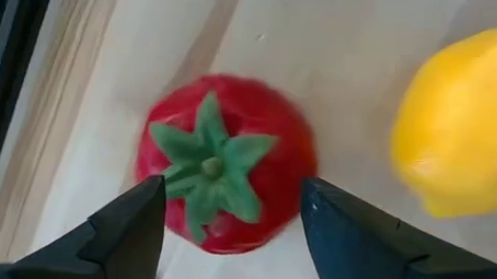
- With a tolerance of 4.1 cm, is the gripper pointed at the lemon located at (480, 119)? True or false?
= false
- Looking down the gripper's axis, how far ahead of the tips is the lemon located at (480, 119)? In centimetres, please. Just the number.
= 0.6
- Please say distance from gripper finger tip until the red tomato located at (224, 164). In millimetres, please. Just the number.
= 10
